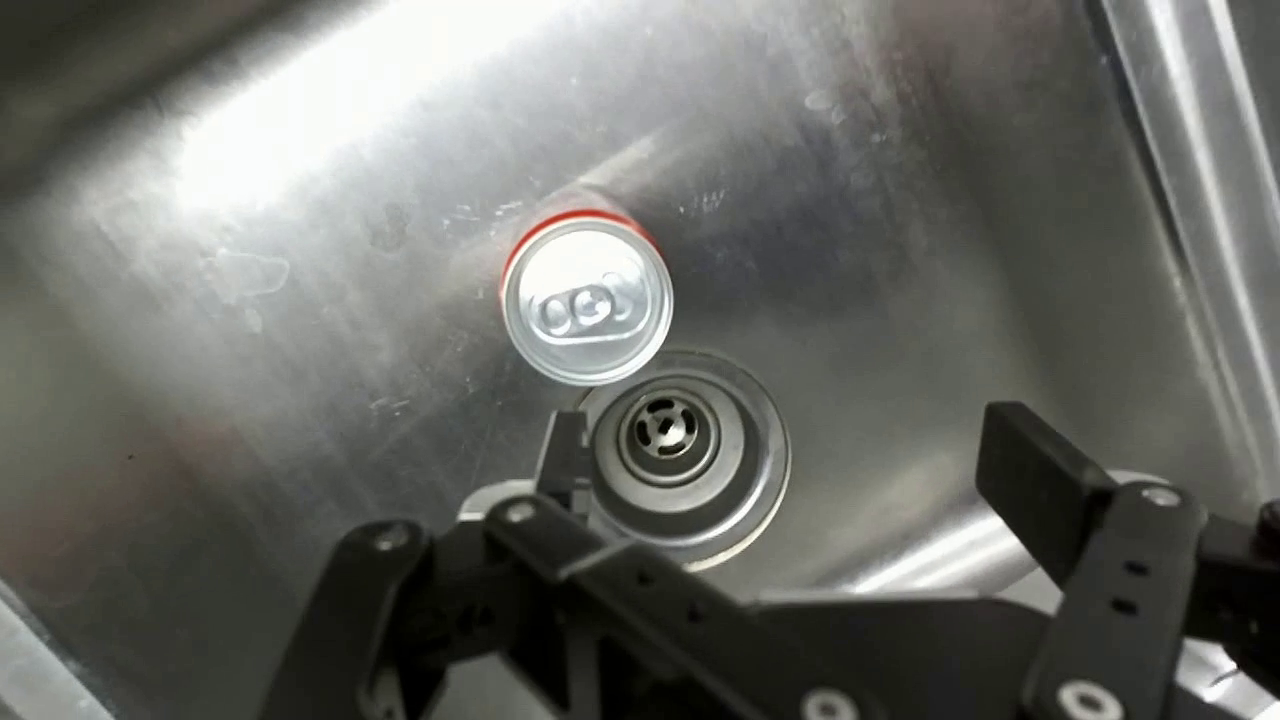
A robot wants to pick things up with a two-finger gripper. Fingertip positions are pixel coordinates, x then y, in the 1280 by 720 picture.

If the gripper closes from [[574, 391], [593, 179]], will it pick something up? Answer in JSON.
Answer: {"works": true}

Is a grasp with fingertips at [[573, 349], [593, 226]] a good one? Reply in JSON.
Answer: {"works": false, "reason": "too_narrow"}

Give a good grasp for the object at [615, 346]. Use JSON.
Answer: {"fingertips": [[476, 303], [692, 278]]}

